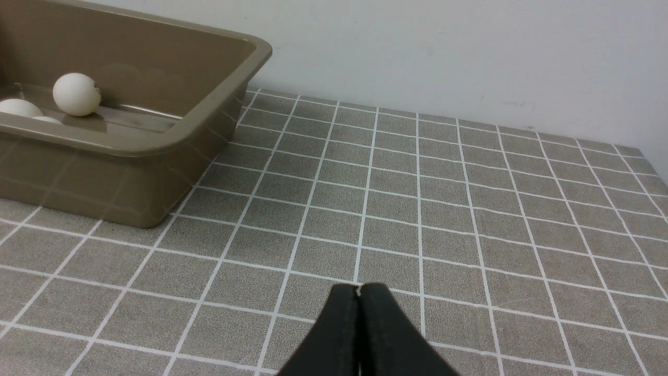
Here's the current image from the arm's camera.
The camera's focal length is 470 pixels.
Q1. quick q: the surface at [223, 87] under 20 cm from the cam?
A1. No.

Q2. quick q: the surface at [178, 186] under 50 cm from the cam?
A2. Yes.

Q3. quick q: the surface at [642, 115] under 100 cm from the cam?
A3. Yes.

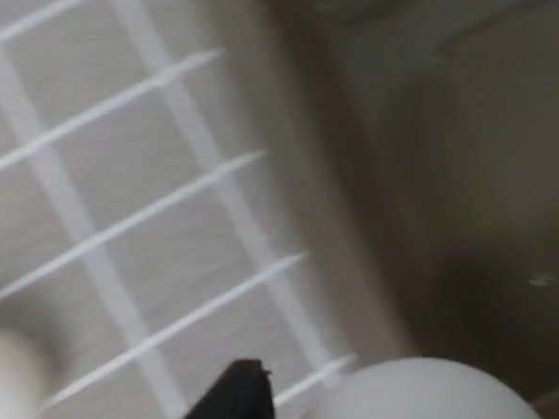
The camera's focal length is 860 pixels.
Q4. quick q: the surface at [488, 60] under 22 cm from the cam?
A4. No.

Q5. quick q: the surface at [391, 26] under 10 cm from the cam?
A5. No.

Q6. quick q: the surface at [398, 326] under 10 cm from the cam?
A6. No.

